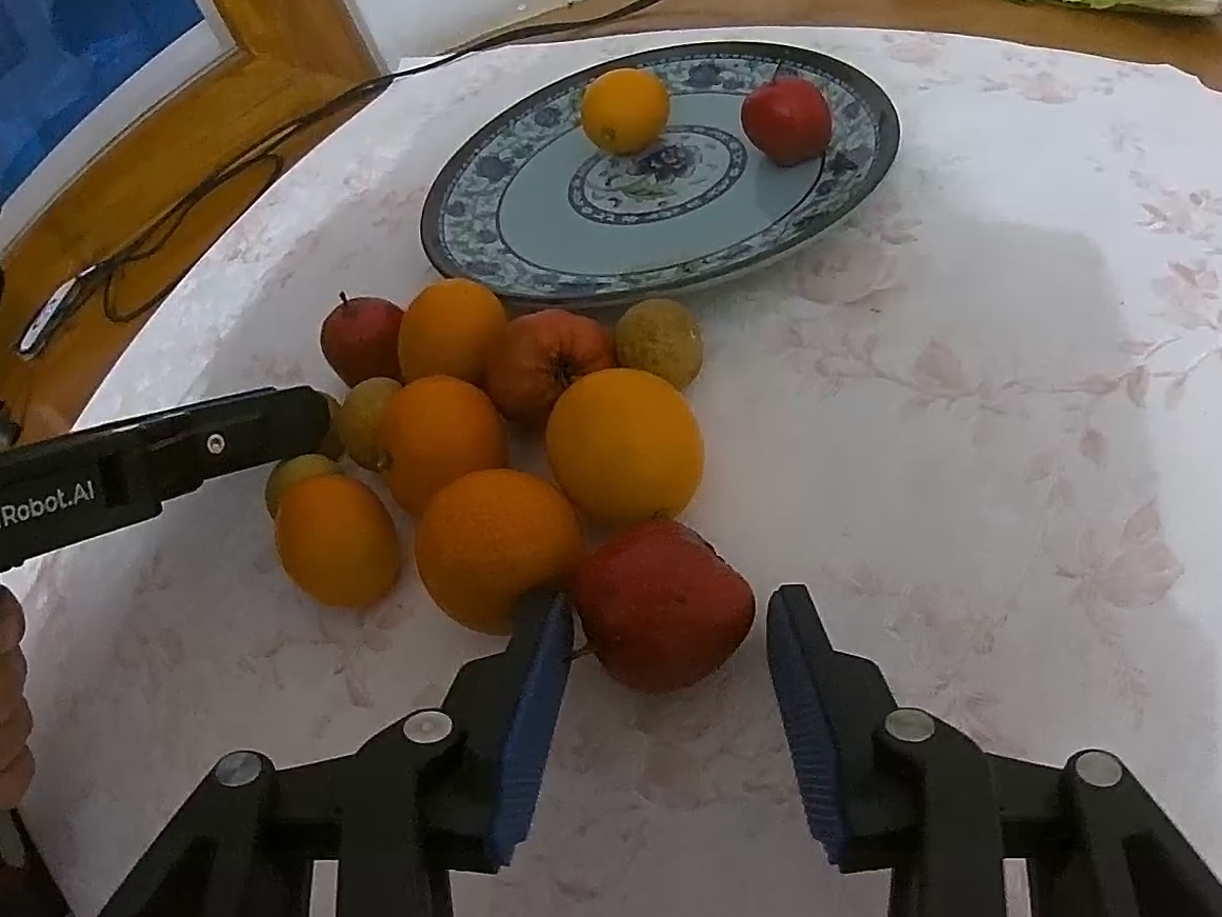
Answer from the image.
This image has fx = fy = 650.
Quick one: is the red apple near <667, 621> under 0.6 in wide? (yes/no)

No.

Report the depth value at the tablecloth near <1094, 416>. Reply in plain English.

Relative to the camera, the tablecloth near <1094, 416> sits at a depth of 5.3 in.

